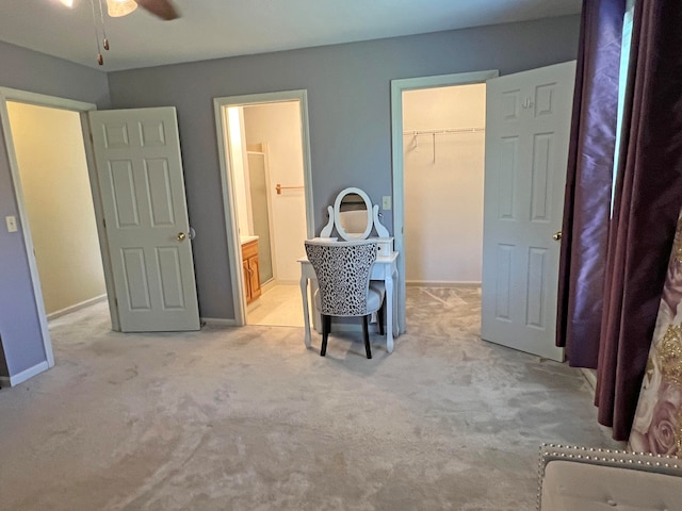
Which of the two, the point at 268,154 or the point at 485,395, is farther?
the point at 268,154

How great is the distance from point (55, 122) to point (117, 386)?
3.30m

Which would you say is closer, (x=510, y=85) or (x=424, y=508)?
(x=424, y=508)

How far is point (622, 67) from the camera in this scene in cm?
205

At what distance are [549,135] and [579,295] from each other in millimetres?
1146

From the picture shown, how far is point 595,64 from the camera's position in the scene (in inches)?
79.7

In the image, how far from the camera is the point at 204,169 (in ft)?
12.1

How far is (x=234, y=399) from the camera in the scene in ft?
8.46

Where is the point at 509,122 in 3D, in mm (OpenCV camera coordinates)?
(1216, -955, 2912)

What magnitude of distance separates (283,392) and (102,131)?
110 inches

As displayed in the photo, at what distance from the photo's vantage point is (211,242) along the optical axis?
3820 mm

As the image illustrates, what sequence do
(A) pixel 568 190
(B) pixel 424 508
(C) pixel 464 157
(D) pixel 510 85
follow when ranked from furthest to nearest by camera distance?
(C) pixel 464 157
(D) pixel 510 85
(A) pixel 568 190
(B) pixel 424 508

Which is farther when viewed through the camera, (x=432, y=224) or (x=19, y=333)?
(x=432, y=224)

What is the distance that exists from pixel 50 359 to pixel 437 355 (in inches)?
119

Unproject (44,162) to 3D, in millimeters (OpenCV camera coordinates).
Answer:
(-3170, -996, 4320)

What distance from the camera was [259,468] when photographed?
6.38 ft

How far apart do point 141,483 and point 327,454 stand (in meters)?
0.88

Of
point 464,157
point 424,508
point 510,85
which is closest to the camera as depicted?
point 424,508

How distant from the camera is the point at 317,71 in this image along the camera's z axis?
3336mm

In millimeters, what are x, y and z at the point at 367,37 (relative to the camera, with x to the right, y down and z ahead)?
(202, -1689, 3135)

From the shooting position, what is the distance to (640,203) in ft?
5.11

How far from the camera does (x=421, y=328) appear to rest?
12.0 feet

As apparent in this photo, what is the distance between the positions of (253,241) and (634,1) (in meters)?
3.77
